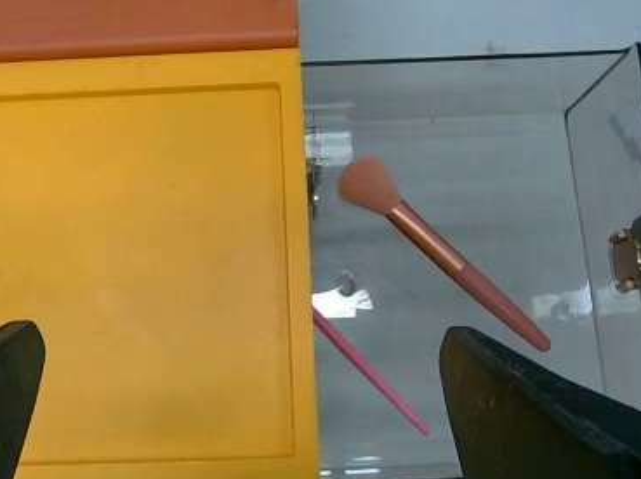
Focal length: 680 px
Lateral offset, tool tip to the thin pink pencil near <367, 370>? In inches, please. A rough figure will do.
3 in right
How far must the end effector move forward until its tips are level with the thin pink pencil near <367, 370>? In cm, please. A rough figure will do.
roughly 15 cm
